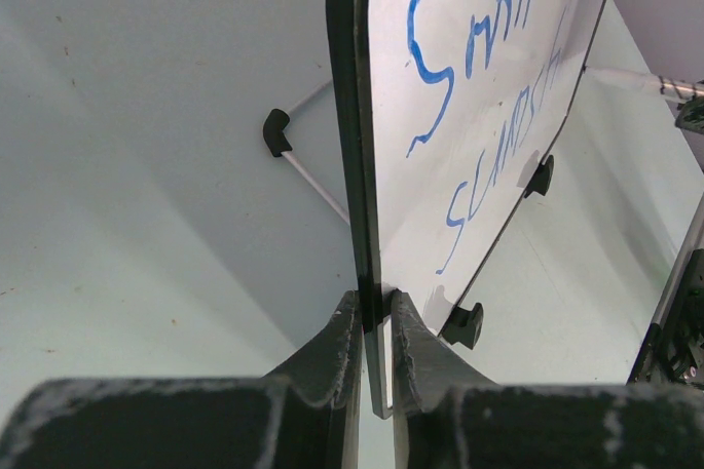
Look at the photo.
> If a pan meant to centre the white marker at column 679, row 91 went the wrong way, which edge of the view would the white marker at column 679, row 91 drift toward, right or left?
right
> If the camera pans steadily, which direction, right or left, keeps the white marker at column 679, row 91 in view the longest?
right
